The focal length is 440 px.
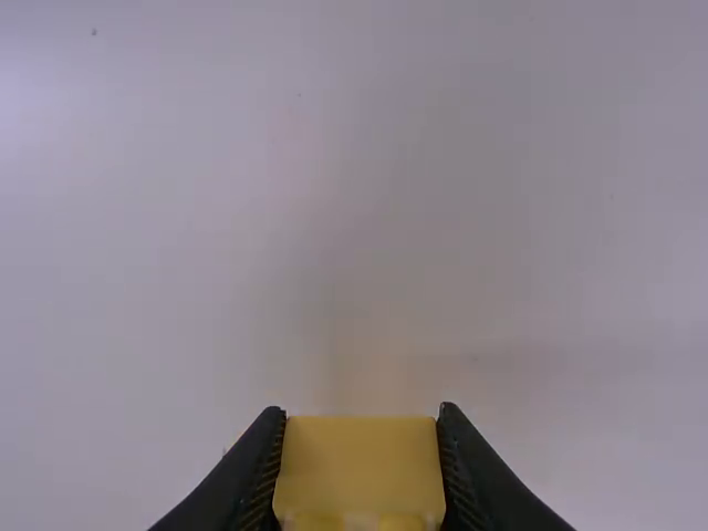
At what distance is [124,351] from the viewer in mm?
124

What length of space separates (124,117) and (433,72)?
74 mm

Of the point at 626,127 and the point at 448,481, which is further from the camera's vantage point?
the point at 626,127

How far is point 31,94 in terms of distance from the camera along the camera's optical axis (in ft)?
0.34

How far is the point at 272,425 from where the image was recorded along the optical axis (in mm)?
82

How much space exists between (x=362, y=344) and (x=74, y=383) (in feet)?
0.29

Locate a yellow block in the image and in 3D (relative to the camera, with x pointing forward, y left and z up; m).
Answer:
(360,470), at (0.081, -0.001, -0.038)

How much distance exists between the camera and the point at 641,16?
0.09m

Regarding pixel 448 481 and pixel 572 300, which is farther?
pixel 572 300

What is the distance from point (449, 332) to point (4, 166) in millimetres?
122

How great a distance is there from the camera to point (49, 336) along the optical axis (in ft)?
0.41

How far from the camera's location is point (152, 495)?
0.14 meters

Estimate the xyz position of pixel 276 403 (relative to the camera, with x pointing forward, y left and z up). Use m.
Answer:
(0.127, 0.023, -0.039)

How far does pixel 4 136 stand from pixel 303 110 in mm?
75

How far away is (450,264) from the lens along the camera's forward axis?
0.11 m

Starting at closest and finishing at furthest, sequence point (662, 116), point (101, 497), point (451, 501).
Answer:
point (451, 501), point (662, 116), point (101, 497)

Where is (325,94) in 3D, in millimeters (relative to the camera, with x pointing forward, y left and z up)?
(99, 7, 40)

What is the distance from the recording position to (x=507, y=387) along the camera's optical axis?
0.12 m
